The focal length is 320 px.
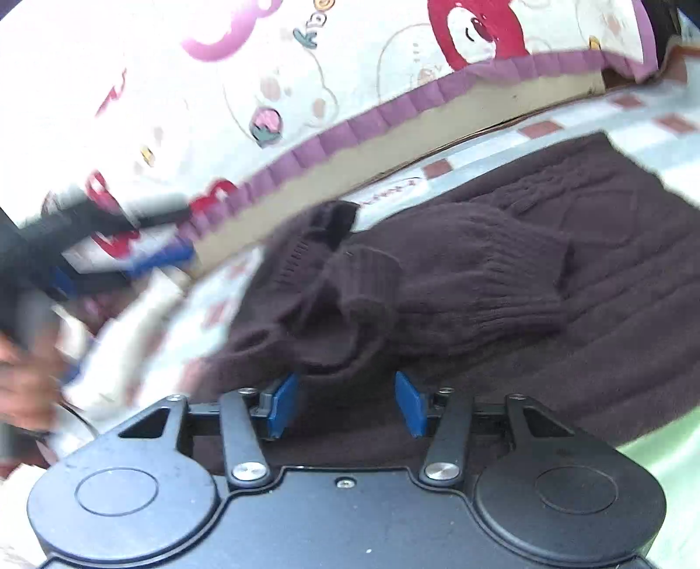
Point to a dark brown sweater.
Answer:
[503, 280]

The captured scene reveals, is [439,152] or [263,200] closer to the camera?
[439,152]

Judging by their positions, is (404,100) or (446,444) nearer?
(446,444)

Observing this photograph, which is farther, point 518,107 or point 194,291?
point 194,291

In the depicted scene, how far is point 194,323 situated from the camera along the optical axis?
1.899 feet

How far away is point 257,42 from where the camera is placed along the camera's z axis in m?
0.432

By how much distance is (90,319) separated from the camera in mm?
778

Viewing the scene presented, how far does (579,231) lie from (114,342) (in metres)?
0.793

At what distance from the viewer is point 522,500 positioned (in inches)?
1.77

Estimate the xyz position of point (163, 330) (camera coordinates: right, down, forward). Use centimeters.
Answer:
(-39.8, 6.3, 65.6)

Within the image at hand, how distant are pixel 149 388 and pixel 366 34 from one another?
0.729 meters

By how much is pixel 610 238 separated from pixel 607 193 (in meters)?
0.082

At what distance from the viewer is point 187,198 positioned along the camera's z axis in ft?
2.079

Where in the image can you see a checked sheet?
(648, 127)

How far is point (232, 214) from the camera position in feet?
2.157

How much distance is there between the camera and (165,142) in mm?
552

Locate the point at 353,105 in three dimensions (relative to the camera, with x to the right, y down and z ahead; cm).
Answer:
(2.2, -34.8, 50.2)

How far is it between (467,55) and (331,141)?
0.300 metres

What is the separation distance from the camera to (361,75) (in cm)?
46.7
